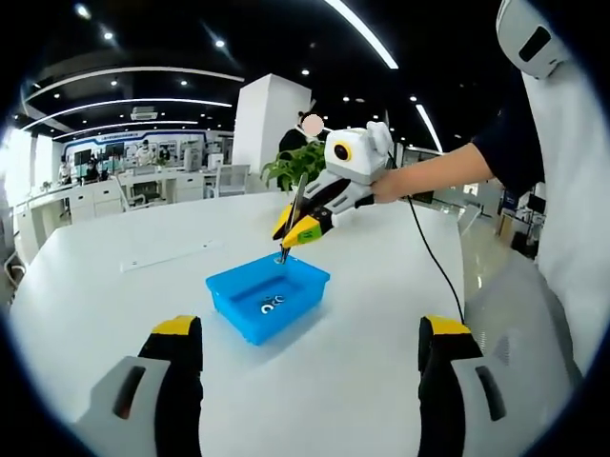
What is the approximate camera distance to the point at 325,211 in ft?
0.791

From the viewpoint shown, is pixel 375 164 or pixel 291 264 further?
pixel 291 264

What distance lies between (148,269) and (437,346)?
1.583 feet

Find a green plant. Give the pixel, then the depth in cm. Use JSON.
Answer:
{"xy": [296, 167], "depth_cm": 72.6}

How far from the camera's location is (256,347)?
0.728ft

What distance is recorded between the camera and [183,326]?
80 mm

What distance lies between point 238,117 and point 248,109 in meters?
0.349

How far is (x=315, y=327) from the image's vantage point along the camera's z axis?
27.2cm

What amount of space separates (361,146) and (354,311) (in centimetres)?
25.6

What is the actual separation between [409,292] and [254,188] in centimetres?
318.6

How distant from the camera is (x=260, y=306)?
0.983ft

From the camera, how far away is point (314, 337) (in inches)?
9.94

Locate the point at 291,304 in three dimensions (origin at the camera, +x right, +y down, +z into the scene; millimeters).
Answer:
(-24, 102, 259)

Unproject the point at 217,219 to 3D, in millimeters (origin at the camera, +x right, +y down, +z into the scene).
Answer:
(-335, -35, 688)

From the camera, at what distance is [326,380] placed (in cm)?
18.5

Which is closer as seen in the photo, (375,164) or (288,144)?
(375,164)

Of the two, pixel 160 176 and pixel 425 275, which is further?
pixel 160 176

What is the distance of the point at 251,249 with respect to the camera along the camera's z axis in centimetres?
49.4
